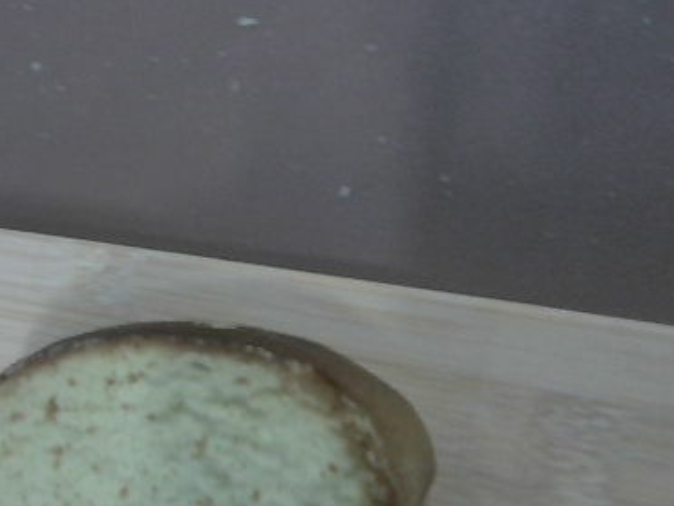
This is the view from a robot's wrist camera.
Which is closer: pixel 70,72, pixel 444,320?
pixel 444,320
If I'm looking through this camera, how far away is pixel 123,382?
15.6 centimeters
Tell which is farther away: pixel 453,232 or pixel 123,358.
pixel 453,232
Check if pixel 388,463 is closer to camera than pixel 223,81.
yes
